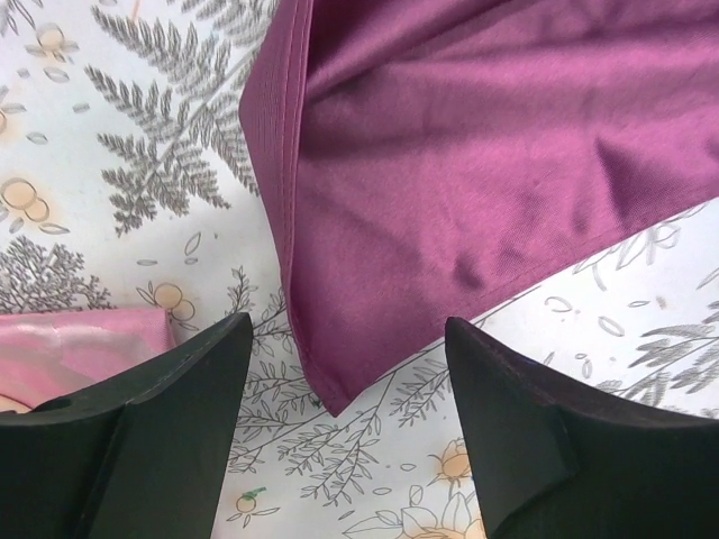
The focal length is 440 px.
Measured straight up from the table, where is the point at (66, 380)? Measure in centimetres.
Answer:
about 1.8 centimeters
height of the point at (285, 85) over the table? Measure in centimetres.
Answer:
about 1.8 centimeters
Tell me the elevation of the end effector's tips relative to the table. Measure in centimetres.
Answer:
about 1.7 centimeters
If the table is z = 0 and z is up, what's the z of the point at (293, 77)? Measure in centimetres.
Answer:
about 1.8 centimeters
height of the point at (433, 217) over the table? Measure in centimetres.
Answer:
about 0.0 centimeters
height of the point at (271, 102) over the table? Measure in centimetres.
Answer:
about 1.5 centimeters
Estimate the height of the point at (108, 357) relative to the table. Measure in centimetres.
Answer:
about 1.8 centimeters
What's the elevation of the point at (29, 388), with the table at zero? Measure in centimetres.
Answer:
about 1.8 centimeters
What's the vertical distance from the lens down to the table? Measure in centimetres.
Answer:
about 15.8 centimeters
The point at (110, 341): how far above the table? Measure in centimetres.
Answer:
about 1.8 centimeters
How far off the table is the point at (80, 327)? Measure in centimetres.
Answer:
about 1.7 centimeters
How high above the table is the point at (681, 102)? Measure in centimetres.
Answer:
about 0.0 centimeters
